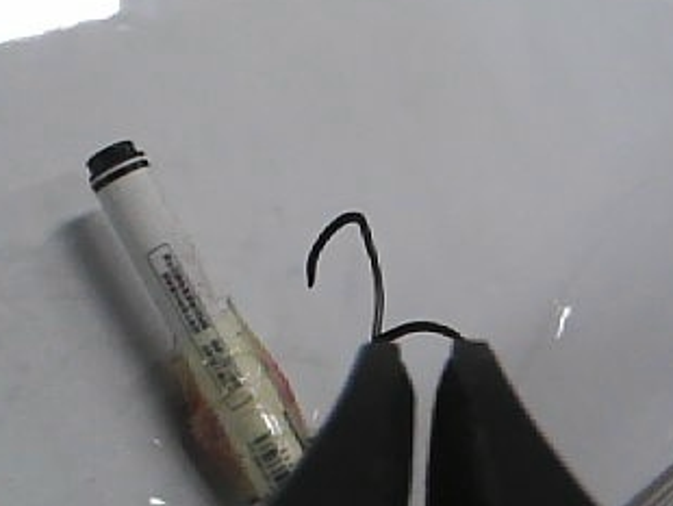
pixel (146, 489) camera range - 27.5 centimetres
pixel (116, 185) camera range - 26.9 centimetres
pixel (46, 268) camera range - 27.8 centimetres
pixel (580, 5) camera range - 42.2 centimetres
pixel (20, 450) camera range - 26.4 centimetres
pixel (246, 200) camera range - 31.2 centimetres
